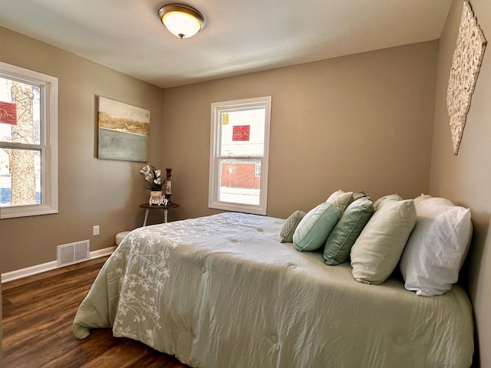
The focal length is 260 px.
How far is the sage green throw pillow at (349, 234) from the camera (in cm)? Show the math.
Endpoints: (366, 196), (329, 265)
True size ≈ 43.0 cm
Apparent size = sqrt((366 - 329)^2 + (265 - 196)^2) = 78 px
Distance = focal length * true size / apparent size = 260 * 43.0 / 78 = 143.3 cm
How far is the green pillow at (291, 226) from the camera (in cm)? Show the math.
Endpoints: (298, 210), (283, 243)
True size ≈ 26.1 cm
Apparent size = sqrt((298 - 283)^2 + (243 - 210)^2) = 36 px
Distance = focal length * true size / apparent size = 260 * 26.1 / 36 = 188.5 cm
